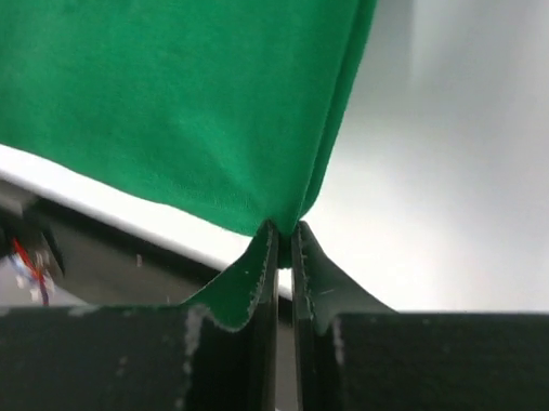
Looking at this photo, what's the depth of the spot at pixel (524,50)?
14.8 cm
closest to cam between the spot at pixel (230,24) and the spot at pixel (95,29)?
the spot at pixel (230,24)
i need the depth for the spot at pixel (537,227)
17.8 cm
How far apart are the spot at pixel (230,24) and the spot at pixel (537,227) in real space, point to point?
16.5 cm
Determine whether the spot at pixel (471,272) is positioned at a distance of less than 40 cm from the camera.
yes
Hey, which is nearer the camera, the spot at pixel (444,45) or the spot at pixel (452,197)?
the spot at pixel (444,45)
